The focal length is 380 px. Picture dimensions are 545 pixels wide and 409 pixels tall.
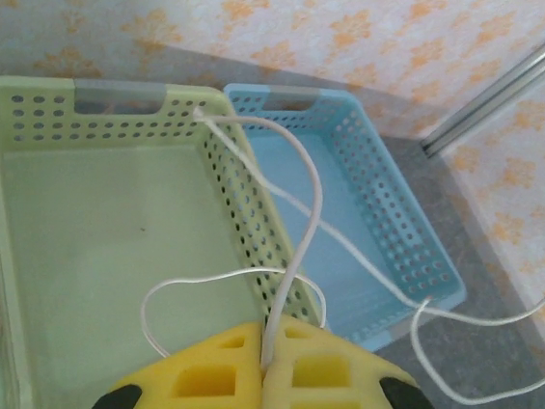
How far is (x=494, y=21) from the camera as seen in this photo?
19.58 inches

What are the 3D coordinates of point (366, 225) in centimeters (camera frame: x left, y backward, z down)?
(-12.7, -51.9, 2.8)

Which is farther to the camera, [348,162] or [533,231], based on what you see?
[533,231]

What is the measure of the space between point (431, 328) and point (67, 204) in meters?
0.447

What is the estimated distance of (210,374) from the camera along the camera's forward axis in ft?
0.237

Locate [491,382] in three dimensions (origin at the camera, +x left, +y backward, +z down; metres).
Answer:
(-0.282, -0.496, 0.229)

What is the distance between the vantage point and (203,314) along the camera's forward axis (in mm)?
348

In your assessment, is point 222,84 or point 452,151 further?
point 452,151

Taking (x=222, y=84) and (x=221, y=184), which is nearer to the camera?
(x=221, y=184)

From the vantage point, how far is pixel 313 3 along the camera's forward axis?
0.390 metres

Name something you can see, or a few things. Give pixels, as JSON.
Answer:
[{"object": "white cable", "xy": [316, 190]}]

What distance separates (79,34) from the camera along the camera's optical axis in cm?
34.2

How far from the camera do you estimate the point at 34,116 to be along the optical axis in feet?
1.015

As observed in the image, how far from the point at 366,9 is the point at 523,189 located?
420 mm

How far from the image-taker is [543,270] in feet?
1.991

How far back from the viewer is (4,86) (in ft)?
0.905

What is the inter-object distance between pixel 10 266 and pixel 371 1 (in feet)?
1.364

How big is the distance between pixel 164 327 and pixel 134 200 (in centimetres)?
12.6
